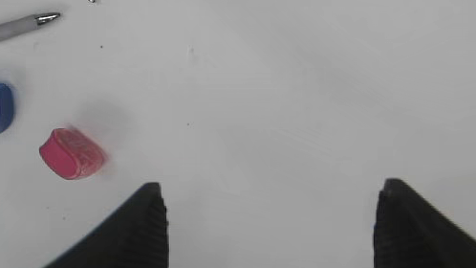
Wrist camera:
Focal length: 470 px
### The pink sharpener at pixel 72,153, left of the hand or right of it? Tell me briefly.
Left, no doubt.

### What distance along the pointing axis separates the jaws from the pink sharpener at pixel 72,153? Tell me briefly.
182 mm or so.

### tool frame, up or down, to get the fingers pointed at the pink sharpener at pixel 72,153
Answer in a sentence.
You'd move down.

